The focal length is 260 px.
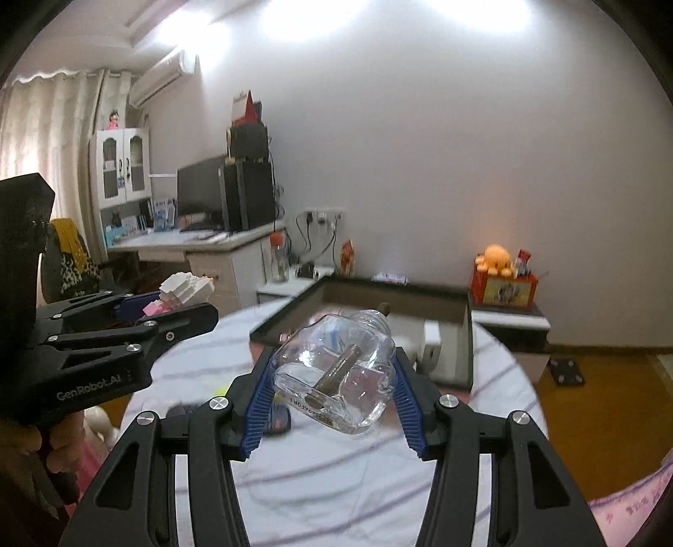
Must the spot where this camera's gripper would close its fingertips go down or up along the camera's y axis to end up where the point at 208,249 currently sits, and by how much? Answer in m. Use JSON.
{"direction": "up", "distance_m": 0.218}

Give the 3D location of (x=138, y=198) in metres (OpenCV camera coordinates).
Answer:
(-1.733, -0.808, 1.748)

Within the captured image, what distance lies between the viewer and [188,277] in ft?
0.492

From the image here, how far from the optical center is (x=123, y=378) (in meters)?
0.076

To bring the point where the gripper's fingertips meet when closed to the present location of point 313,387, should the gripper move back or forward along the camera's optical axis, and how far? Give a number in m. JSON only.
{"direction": "back", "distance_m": 0.026}

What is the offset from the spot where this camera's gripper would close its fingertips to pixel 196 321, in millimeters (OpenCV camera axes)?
(-81, -17, 10)

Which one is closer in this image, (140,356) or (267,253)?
(140,356)

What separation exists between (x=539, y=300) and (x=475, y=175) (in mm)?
817

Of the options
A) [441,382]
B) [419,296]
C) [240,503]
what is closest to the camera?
[240,503]

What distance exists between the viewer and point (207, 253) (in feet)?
3.683

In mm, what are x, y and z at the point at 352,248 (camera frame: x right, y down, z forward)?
(113, -219, 1397)

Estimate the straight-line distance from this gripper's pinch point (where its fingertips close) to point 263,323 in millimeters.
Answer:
248

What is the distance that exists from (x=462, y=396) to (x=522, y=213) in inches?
50.87

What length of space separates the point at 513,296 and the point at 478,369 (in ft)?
3.250

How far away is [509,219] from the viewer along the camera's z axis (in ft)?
3.565

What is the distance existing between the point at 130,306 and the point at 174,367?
24.5 centimetres

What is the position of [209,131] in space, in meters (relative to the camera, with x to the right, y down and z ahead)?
(-0.866, -1.119, 1.450)

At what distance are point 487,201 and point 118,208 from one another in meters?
2.775

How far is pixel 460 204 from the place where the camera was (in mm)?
1160

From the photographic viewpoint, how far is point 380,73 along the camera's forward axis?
100.0 cm

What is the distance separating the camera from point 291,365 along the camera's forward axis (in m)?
0.112

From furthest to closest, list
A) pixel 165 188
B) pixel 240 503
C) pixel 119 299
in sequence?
1. pixel 165 188
2. pixel 240 503
3. pixel 119 299

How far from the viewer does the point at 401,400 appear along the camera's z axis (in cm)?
9.6

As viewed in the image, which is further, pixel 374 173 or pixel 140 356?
pixel 374 173

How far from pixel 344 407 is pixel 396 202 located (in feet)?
4.341

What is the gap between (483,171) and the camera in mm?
1047

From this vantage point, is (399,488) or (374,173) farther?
(374,173)
